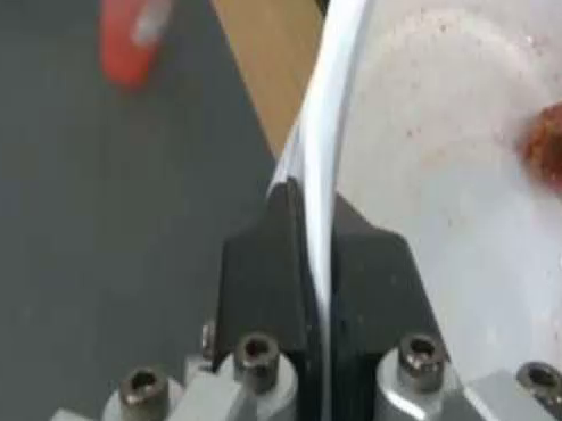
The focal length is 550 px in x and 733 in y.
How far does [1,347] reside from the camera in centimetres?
49.3

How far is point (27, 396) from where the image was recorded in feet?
1.609

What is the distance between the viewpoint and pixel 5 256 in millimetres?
516

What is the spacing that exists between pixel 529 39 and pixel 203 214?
17.49 inches

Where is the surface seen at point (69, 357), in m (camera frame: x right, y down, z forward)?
(-0.200, 0.105, 0.514)

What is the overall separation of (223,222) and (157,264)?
8.5 cm

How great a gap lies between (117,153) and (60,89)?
8.0 centimetres

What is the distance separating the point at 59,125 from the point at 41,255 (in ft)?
0.360

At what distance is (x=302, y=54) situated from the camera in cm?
74.2

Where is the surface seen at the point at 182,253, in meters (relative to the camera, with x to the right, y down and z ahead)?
(-0.106, 0.034, 0.590)

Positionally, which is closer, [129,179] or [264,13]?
[129,179]

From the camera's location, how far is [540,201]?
0.220m

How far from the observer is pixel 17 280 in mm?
515

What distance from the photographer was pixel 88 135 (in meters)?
0.585

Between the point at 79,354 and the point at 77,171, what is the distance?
0.474ft

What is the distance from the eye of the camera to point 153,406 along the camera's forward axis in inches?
3.48

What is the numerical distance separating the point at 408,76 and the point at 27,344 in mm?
438

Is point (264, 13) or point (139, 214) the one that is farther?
point (264, 13)

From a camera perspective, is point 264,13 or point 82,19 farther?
point 264,13

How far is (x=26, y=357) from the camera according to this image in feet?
1.637

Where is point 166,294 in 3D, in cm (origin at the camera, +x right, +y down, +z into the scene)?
(-11.9, 6.5, 56.9)
